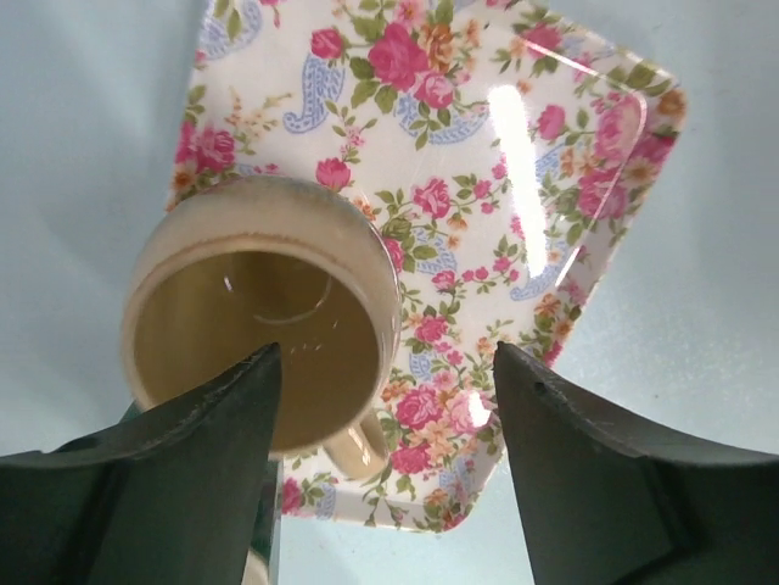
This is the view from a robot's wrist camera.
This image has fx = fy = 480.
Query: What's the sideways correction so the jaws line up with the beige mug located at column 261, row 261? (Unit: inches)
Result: Left: 2.4 inches.
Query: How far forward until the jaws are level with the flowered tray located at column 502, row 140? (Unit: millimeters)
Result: 119 millimeters.
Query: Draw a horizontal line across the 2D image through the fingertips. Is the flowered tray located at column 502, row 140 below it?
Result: No.
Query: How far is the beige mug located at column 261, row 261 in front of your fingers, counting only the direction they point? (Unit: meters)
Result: 0.075 meters.
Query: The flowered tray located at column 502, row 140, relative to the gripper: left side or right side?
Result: Right.
